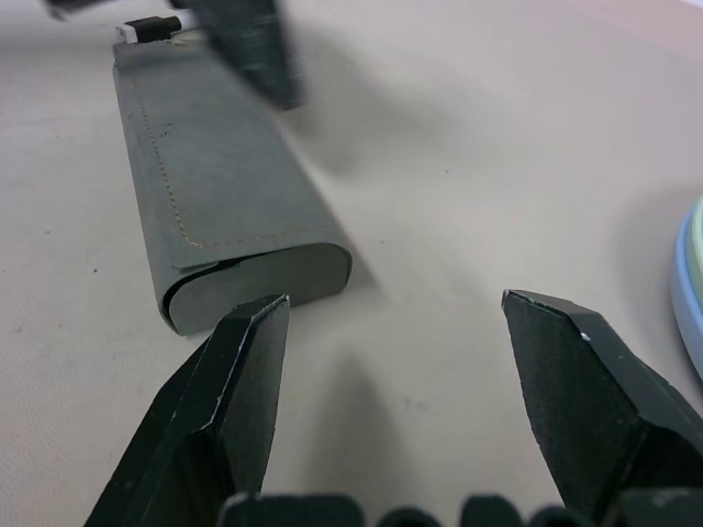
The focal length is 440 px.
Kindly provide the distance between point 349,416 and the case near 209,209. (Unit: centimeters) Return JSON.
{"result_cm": 7.8}
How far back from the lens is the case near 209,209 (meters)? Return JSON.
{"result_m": 0.139}
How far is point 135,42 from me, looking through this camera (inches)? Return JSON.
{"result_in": 9.1}
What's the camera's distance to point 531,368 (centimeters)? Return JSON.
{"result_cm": 8.9}
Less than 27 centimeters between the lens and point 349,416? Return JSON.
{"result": true}
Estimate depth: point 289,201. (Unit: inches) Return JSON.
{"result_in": 5.7}
